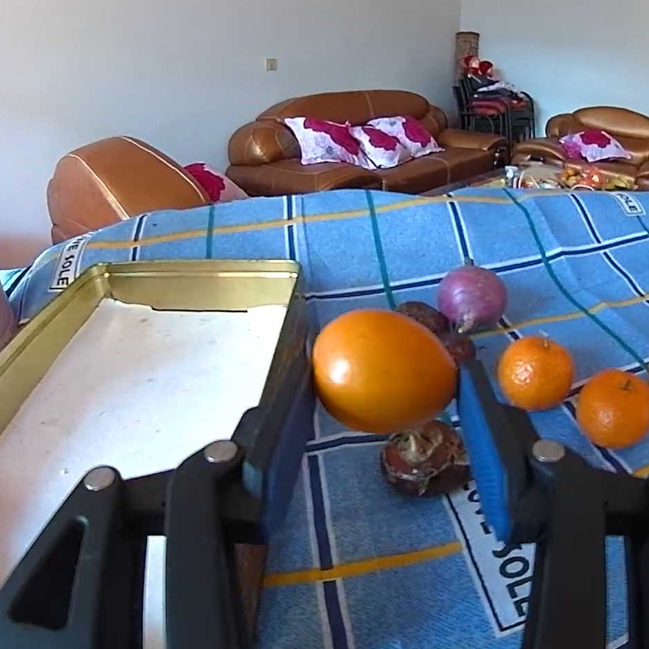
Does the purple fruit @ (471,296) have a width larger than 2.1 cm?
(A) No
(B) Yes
B
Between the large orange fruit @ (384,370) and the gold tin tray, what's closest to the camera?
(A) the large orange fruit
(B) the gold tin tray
A
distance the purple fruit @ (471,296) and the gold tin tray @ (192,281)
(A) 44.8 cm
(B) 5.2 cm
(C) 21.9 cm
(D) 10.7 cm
C
